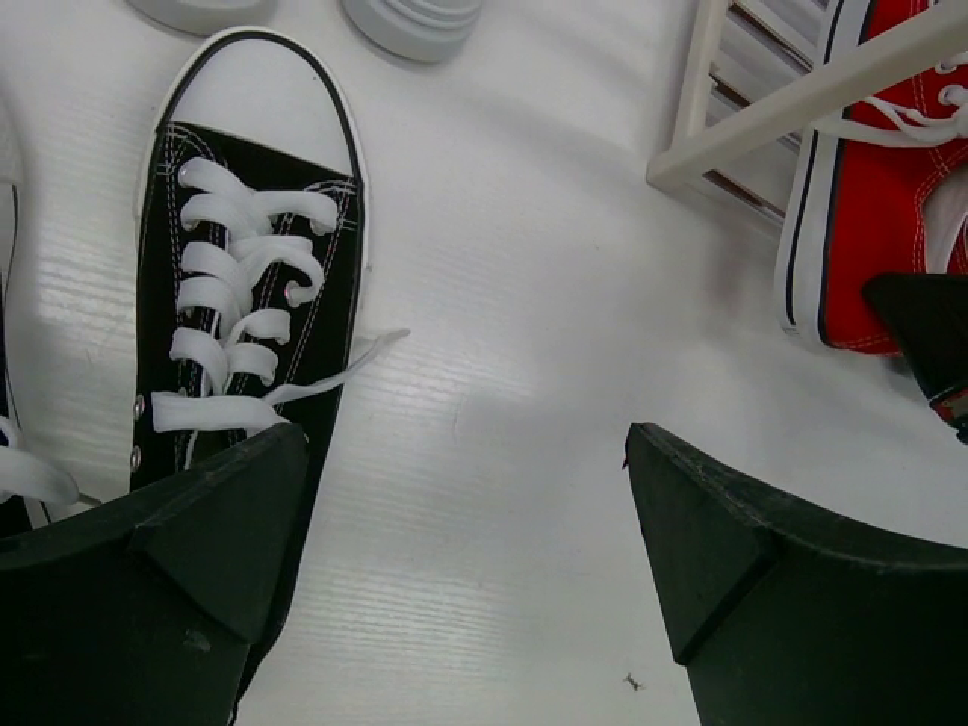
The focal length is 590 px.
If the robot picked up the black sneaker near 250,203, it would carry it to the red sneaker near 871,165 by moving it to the right in the frame.
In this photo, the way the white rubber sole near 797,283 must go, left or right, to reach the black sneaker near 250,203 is left.
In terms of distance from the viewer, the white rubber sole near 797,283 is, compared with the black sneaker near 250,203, farther.
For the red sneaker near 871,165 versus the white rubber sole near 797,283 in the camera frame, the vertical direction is up.
